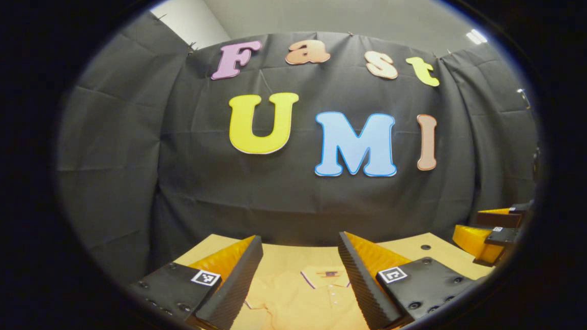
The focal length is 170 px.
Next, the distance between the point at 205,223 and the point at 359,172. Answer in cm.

Straight line: 83.9 cm.

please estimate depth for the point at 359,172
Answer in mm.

It's about 673 mm away.

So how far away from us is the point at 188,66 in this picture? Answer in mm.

About 915 mm.

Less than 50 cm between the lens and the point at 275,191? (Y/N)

N

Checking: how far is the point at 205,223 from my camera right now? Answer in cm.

73.5 cm.

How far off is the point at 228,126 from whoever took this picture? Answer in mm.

Depth: 782 mm.

